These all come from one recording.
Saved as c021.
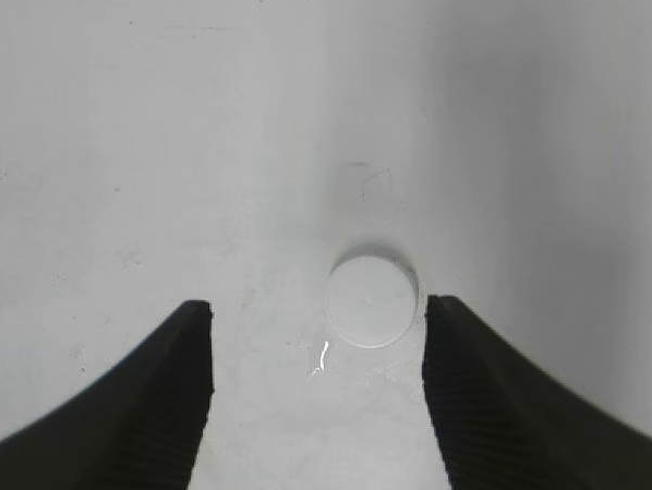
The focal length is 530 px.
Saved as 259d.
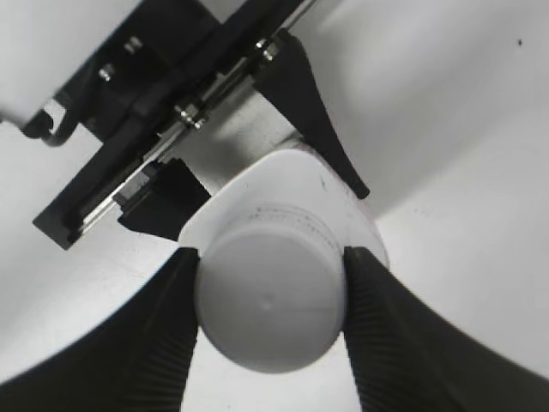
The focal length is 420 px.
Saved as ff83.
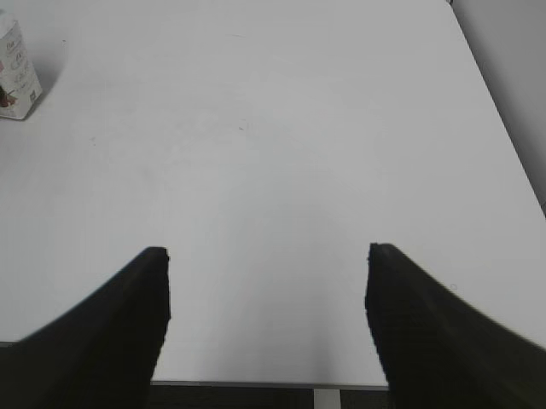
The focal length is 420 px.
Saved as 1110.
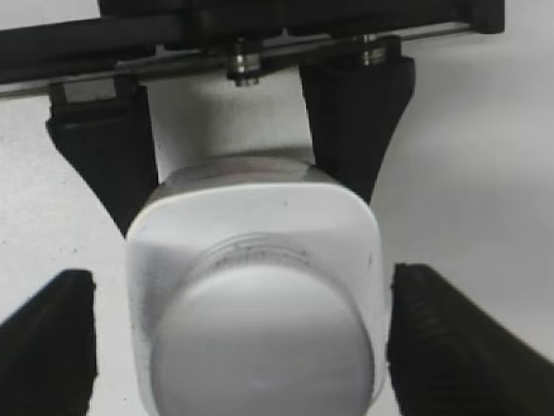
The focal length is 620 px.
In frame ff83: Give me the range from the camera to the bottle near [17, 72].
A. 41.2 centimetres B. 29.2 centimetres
A

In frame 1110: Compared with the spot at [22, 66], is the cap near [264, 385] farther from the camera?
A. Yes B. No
B

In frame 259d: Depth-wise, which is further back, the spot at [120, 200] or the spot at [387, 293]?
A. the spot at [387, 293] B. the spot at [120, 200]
B

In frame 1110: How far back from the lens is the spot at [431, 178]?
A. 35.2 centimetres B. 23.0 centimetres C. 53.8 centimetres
B

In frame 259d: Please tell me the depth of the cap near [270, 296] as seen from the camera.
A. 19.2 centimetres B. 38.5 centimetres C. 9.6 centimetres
C

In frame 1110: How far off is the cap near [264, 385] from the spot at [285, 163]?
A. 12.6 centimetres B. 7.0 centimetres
B

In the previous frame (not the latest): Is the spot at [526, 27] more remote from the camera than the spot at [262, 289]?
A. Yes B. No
A

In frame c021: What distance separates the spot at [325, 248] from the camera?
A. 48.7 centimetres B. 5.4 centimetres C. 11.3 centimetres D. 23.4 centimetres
D

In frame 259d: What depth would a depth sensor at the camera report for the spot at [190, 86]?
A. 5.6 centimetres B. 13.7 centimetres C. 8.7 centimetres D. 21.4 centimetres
B

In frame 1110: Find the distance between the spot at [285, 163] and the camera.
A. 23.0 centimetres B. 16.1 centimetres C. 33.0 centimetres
B

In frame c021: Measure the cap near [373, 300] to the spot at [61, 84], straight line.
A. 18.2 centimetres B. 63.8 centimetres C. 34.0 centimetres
A

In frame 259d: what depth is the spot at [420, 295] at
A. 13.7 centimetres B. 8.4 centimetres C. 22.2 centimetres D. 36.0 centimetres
C

